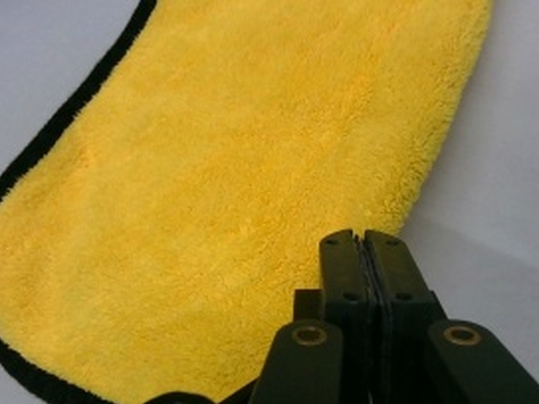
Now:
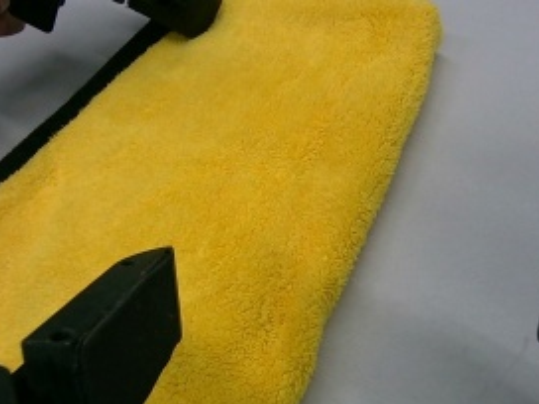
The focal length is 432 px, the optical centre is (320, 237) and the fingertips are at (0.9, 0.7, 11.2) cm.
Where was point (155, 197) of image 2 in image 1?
[192, 174]
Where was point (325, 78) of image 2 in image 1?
[369, 26]
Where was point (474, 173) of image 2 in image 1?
out of view
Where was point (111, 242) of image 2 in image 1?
[151, 226]
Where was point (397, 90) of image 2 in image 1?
[452, 27]
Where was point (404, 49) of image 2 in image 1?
out of view
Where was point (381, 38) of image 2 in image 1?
out of view
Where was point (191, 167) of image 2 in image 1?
[227, 138]
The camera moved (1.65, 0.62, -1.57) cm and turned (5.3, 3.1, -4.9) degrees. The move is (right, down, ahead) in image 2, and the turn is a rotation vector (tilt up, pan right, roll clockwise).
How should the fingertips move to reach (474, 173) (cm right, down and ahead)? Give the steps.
Same point in image 1: out of view, so can't triangulate
Depth ≈ 16.2 cm
Right of the camera = (x - centre x) × depth / focal length = (474 - 320) × 16.2 / 432 = 5.8 cm
Down from the camera = (y - centre y) × depth / focal length = (173 - 237) × 16.2 / 432 = -2.4 cm
Offset = (right, down, depth) - fingertips = (5.8, -2.4, 16.2) - (0.9, 0.7, 11.2) = (4.9, -3.1, 5.0) cm
Between the fingers? no
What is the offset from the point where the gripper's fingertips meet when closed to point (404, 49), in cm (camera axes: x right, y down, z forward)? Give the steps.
Same point in image 1: out of view, so can't triangulate
Depth ≈ 17.7 cm
Right of the camera = (x - centre x) × depth / focal length = (404 - 320) × 17.7 / 432 = 3.4 cm
Down from the camera = (y - centre y) × depth / focal length = (49 - 237) × 17.7 / 432 = -7.7 cm
Offset = (right, down, depth) - fingertips = (3.4, -7.7, 17.7) - (0.9, 0.7, 11.2) = (2.5, -8.4, 6.5) cm
Between the fingers? no
